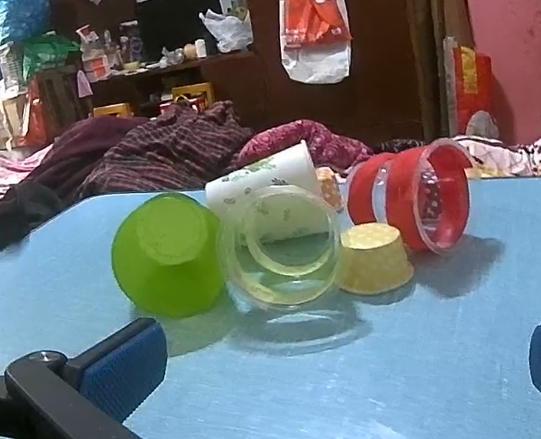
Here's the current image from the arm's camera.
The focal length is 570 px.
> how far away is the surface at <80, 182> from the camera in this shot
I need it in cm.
About 137.5 cm.
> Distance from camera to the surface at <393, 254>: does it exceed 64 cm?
no
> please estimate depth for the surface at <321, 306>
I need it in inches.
Looks like 13.3 in.
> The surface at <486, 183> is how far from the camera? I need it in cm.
Roughly 46.6 cm from the viewpoint.
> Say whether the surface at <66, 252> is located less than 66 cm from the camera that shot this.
yes
